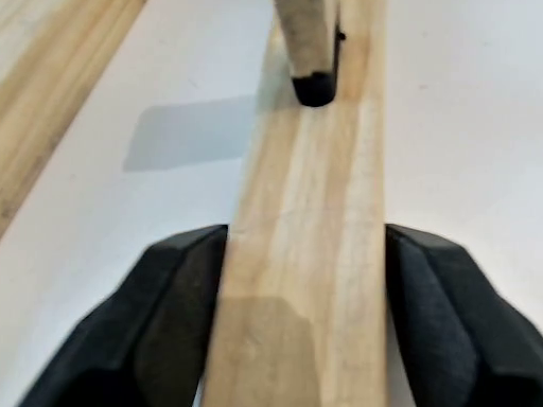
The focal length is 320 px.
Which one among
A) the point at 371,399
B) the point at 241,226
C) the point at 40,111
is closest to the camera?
the point at 371,399

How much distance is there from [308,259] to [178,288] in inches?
1.23

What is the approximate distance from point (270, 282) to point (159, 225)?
0.164 ft

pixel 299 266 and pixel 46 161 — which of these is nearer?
pixel 299 266

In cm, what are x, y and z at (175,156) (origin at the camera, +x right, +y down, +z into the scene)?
(-3.5, -1.7, 12.2)

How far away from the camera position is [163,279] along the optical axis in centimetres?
6.6

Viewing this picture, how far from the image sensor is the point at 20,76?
0.122 m

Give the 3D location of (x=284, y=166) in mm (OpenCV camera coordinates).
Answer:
(4, -11, 95)

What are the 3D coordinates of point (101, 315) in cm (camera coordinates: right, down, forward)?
(-3.1, 2.1, 6.0)

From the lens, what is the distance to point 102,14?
0.487ft

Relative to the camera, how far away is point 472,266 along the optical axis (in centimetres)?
6.3

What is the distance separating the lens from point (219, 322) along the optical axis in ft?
0.255

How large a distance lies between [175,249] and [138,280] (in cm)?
1.1

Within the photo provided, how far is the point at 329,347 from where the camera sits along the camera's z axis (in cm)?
6.9

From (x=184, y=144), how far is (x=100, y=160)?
0.032m

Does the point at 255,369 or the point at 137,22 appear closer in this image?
the point at 255,369

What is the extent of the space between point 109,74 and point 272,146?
0.095 meters

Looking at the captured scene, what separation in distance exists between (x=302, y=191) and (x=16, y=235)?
102mm

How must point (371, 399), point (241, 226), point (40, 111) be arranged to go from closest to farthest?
point (371, 399)
point (241, 226)
point (40, 111)

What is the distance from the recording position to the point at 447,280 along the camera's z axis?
6.1cm

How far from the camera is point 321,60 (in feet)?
0.296

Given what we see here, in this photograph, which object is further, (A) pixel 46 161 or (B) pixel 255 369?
(A) pixel 46 161

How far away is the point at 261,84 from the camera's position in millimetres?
112
